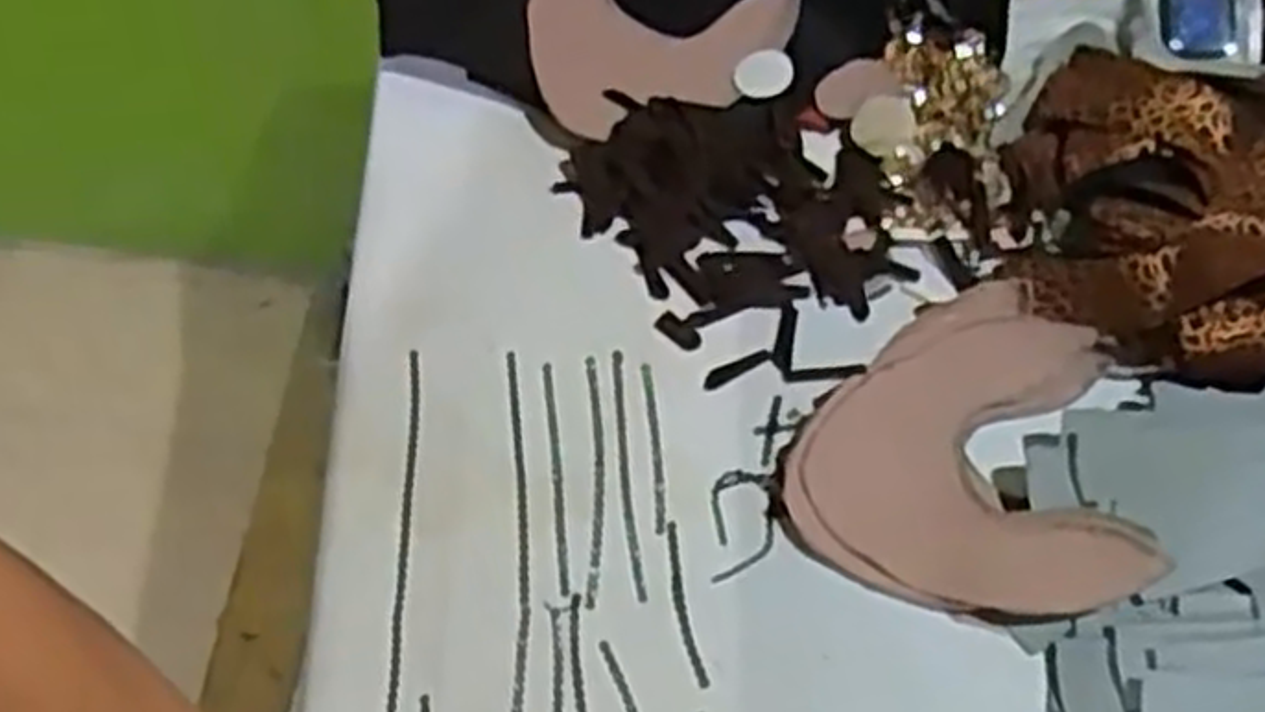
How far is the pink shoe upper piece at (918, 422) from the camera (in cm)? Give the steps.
Edges: (790, 533), (1151, 536)
Actual span ≈ 18.9 cm
Span in the image = √((1151 − 790)² + (536 − 533)²) = 361 px
Focal length ≈ 1310 px
Depth = focal length × actual span / span in the image = 1310 × 18.9 / 361 = 68.6 cm
